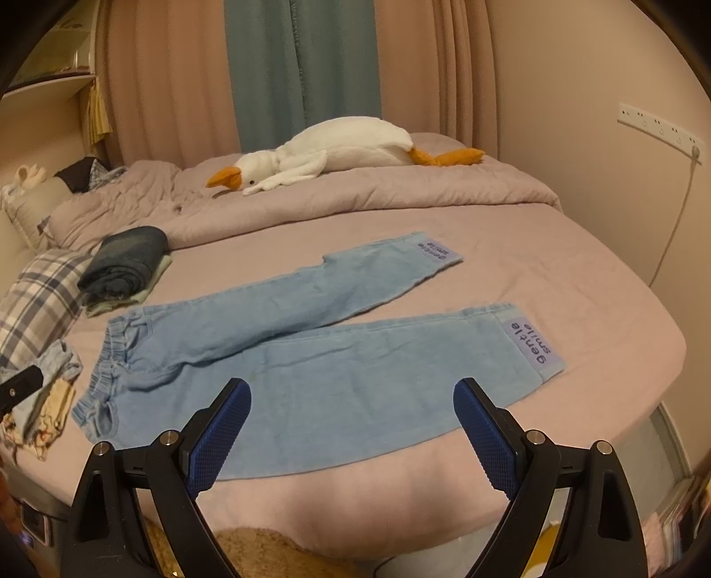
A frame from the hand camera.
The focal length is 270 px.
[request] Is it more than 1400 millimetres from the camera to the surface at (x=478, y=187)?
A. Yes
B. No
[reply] B.
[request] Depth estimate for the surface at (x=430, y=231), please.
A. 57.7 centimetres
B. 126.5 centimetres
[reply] A.
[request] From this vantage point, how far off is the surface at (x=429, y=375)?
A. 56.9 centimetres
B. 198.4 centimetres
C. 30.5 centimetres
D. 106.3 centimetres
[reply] C.
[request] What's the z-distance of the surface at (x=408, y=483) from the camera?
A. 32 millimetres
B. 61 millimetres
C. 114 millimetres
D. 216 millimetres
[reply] D.
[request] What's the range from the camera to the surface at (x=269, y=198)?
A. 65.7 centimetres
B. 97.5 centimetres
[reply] A.
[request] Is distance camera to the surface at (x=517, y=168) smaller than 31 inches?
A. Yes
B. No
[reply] B.
